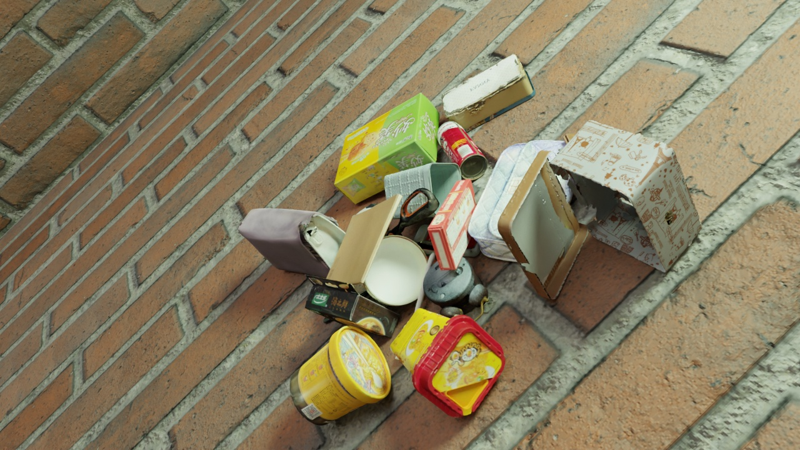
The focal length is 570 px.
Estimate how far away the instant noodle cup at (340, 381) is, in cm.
85.6
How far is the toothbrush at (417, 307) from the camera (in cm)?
90.0
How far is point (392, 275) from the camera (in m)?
0.909
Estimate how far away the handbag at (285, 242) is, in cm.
109.5
